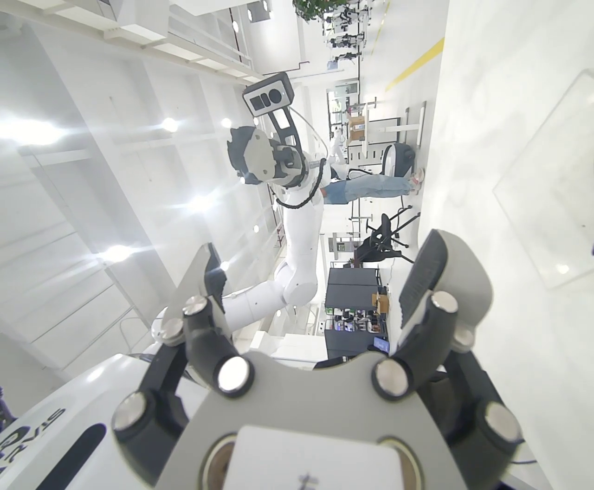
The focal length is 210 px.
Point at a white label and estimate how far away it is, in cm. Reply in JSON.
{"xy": [315, 459], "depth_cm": 4.6}
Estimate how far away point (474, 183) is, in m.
0.267
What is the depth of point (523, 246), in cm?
19.2
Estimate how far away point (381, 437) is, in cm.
5.1
